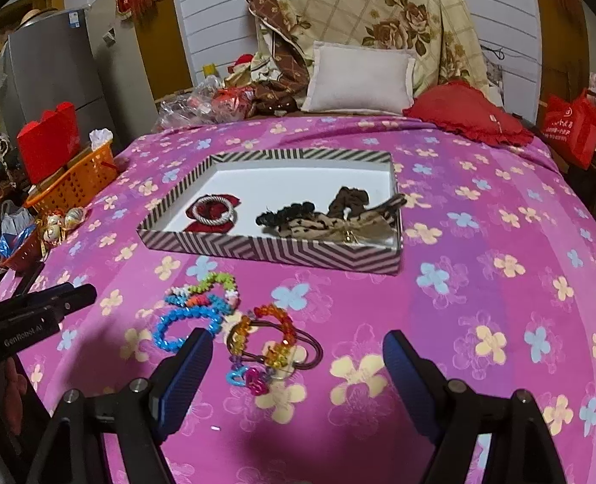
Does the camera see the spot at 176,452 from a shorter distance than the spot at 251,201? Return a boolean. true
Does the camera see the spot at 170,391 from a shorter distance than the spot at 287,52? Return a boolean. true
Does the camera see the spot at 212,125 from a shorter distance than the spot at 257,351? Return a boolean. false
